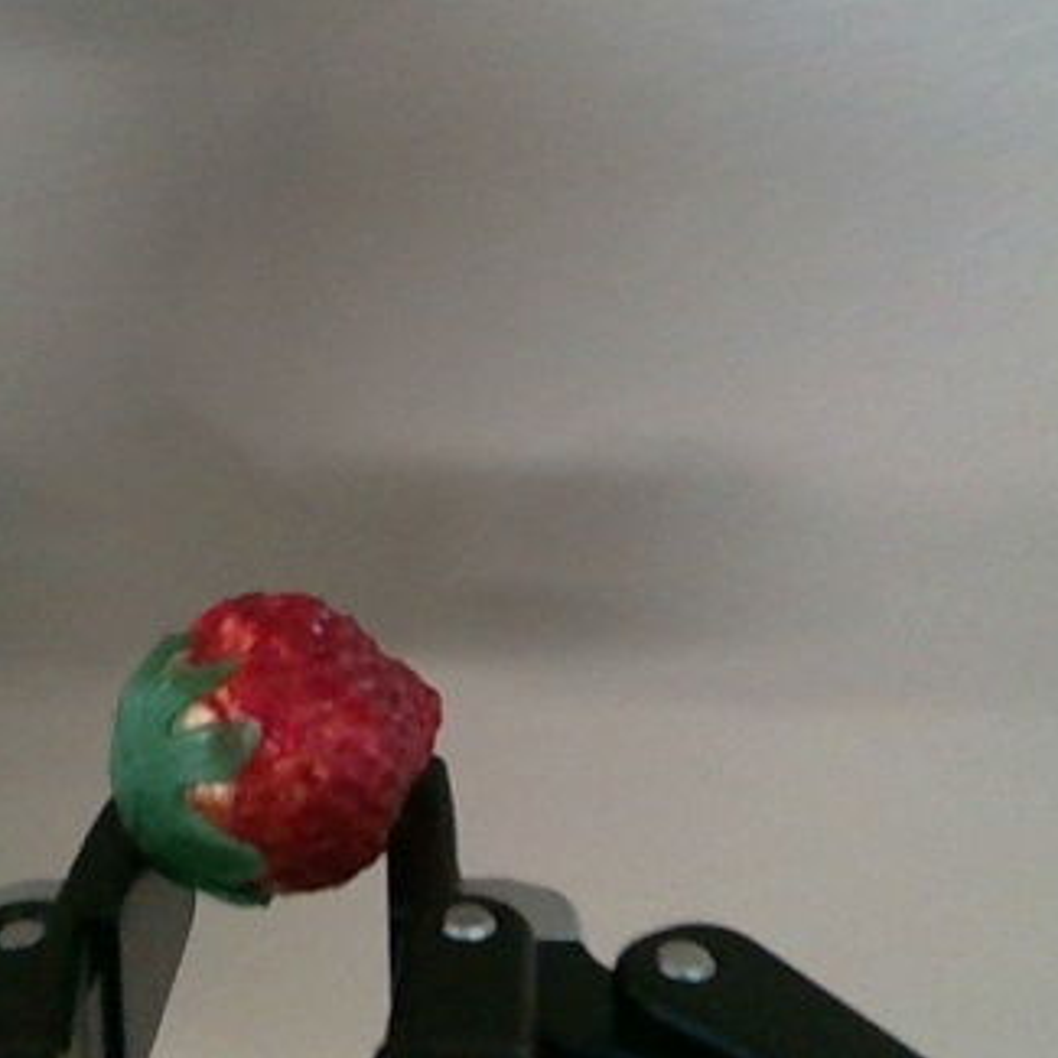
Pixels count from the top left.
Determine the physical width of the small red green-topped strawberry. In centimeters, please.
Answer: Close to 3.0 centimetres.
the depth at the small red green-topped strawberry? In centimeters, please.
Answer: Close to 12.2 centimetres.
